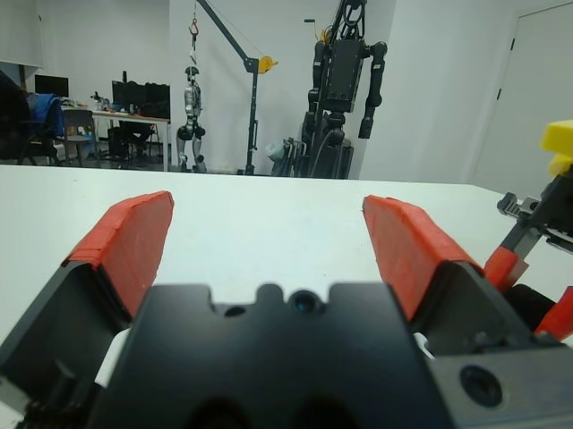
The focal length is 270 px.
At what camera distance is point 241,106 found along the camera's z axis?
101.49 inches

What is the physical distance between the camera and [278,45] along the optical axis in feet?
8.19

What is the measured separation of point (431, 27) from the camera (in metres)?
1.99

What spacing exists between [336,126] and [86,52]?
3670mm

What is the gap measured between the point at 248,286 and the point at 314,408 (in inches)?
8.24

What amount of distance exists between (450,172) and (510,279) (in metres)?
2.65

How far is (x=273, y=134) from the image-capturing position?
107.46 inches

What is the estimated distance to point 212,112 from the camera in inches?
102.17

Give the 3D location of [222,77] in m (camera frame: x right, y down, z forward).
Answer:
(-0.446, -1.379, 2.495)

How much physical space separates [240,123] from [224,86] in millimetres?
357

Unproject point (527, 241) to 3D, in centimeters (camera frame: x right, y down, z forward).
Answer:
(18.8, 1.2, 19.4)

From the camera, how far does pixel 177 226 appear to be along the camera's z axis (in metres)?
0.35

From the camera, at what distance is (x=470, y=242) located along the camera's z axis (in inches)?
15.70

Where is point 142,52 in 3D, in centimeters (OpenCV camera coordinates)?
(-167.1, -227.4, 350.1)

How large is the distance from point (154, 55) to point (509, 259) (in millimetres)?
4357

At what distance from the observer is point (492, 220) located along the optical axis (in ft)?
1.66

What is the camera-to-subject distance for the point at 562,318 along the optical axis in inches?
6.44
